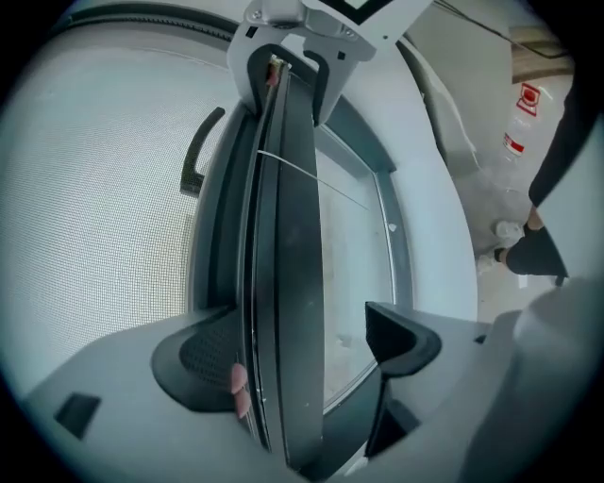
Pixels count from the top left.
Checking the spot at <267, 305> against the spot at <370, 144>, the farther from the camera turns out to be the spot at <370, 144>.
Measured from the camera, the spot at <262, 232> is 10.5 cm away.
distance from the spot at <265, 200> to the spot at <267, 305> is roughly 8.1 cm
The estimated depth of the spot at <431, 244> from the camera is 52.8 cm.
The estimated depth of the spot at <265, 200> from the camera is 11.0 cm.
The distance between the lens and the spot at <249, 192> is 10.4 cm.
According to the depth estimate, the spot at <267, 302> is 9.9 cm from the camera.
